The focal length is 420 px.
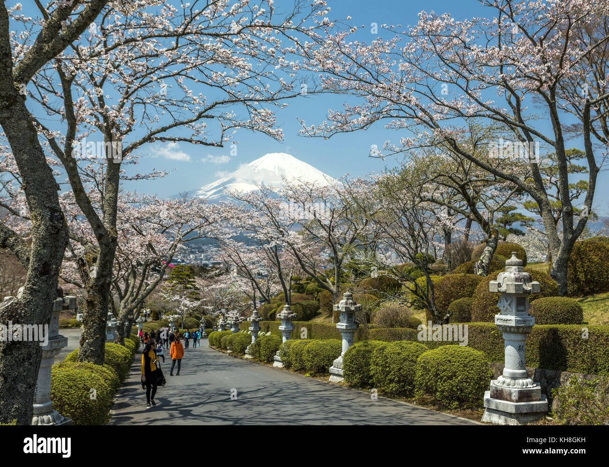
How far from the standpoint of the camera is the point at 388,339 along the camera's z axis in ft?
52.4

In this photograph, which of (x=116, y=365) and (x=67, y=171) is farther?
(x=116, y=365)

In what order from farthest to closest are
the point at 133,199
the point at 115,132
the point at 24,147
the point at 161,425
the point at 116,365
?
1. the point at 133,199
2. the point at 116,365
3. the point at 115,132
4. the point at 161,425
5. the point at 24,147

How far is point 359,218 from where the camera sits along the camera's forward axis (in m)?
27.0

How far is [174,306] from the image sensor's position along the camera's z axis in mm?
57844

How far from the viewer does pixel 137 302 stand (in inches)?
813

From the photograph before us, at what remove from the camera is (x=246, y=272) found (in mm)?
37875

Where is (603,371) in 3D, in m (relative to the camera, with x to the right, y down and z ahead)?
(5.57, 2.56, 7.85)

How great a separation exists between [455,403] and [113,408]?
28.7 feet

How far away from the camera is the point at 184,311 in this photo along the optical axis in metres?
56.7

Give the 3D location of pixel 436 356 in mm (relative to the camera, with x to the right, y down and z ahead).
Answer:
(3108, 2888, 9930)

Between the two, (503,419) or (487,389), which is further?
(487,389)

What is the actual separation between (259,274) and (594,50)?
35.2m

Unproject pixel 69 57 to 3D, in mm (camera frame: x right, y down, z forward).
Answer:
(-4082, -3042, 7305)

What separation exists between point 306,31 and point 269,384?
37.1 ft

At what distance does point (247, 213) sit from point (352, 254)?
11598 millimetres

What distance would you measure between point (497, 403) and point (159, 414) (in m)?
7.56

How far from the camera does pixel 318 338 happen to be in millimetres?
22625

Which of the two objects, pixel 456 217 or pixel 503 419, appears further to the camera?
pixel 456 217

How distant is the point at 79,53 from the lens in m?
9.09

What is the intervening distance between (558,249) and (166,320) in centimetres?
4954

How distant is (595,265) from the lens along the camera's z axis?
15.4m

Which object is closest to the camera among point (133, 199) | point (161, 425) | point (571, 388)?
point (571, 388)
